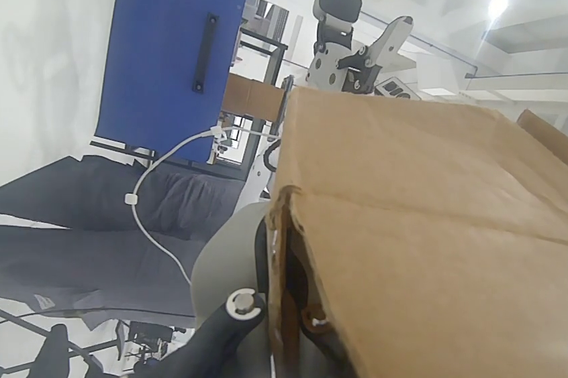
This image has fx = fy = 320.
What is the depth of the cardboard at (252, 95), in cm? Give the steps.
Physical size ≈ 8.1 cm
Opposite edges: (247, 115), (257, 81)
Size in the image = √((257 - 247)² + (115 - 81)²) = 35 px
Distance from the camera = focal length · physical size / size in the image = 320 · 8.1 / 35 = 74.1 cm
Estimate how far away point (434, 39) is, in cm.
586.5
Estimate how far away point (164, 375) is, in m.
0.076
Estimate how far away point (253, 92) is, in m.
0.757
